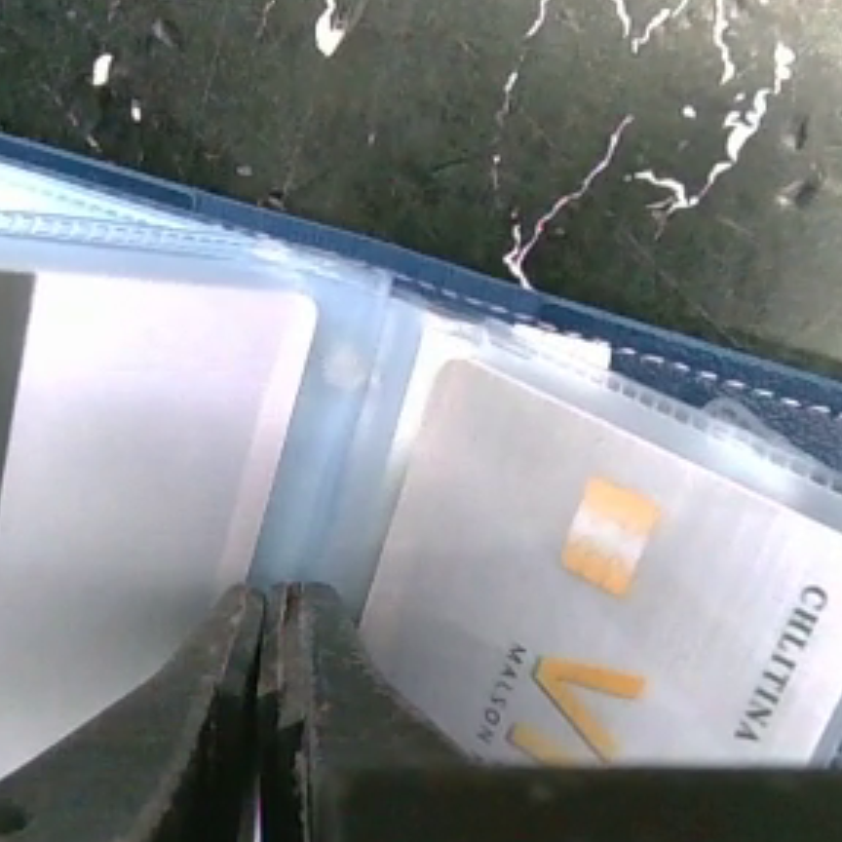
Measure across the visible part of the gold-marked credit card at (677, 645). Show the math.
True span ≈ 5.0 cm
Edge pixels: (394, 521), (835, 715)
Apparent span = √((835 − 394)² + (715 − 521)²) = 482 px
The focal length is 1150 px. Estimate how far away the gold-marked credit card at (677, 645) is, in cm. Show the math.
Distance = focal length × true span ÷ apparent span = 1150 × 5.0 ÷ 482 = 11.9 cm
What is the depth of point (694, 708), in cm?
11.5
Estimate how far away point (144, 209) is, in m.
0.13
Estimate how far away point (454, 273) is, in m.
0.13
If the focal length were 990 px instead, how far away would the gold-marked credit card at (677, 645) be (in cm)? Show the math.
Distance = focal length × true span ÷ apparent span = 990 × 5.0 ÷ 482 = 10.3 cm
